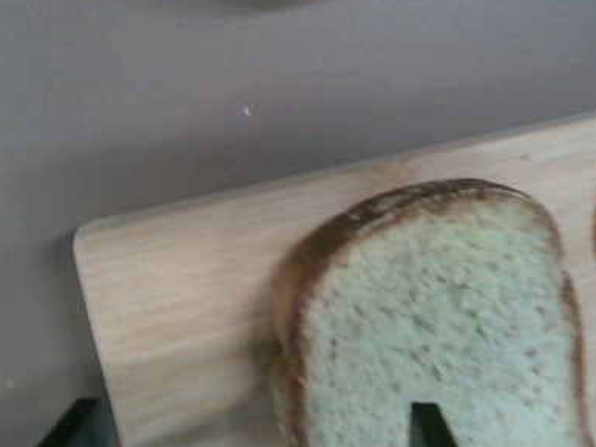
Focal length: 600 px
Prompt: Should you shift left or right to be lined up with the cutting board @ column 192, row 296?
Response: Left

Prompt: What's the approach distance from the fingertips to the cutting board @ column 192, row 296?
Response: 1.9 centimetres

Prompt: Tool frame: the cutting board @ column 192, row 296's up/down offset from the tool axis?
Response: 3.1 centimetres up

